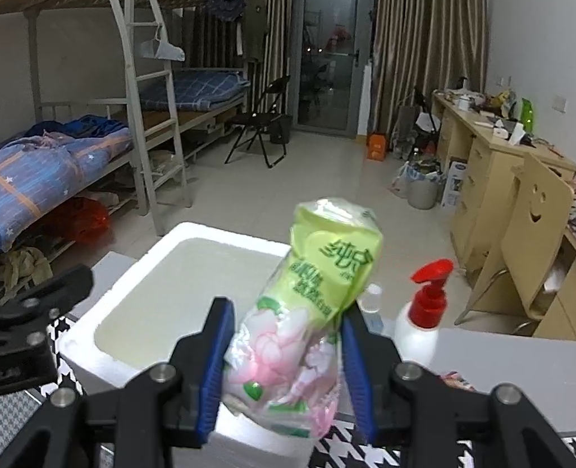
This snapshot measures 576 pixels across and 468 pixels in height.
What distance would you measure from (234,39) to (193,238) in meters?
3.67

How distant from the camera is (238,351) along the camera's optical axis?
9.5 cm

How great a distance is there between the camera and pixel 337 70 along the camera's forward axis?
3.41m

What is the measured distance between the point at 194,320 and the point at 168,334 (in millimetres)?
43

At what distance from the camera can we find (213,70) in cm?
331.2

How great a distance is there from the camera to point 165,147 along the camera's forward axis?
2603mm

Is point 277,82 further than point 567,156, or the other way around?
point 277,82

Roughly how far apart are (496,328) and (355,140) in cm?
280.0

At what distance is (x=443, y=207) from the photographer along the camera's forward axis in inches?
94.50

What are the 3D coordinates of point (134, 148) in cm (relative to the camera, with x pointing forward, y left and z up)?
(181.3, 88.9, 48.9)

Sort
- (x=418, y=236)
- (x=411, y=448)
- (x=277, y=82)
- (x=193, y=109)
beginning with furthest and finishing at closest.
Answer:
(x=193, y=109), (x=277, y=82), (x=418, y=236), (x=411, y=448)

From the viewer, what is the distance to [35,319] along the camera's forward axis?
0.359 ft

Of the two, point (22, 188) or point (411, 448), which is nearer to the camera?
point (411, 448)

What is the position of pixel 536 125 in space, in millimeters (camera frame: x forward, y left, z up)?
(1794, -1687, 710)

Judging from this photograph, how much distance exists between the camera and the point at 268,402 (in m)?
0.09

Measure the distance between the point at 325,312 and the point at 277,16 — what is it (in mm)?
3749

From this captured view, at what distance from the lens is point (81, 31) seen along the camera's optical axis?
6.711ft

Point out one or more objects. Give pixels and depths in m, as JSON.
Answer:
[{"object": "red pump", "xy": [424, 319], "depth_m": 0.238}]
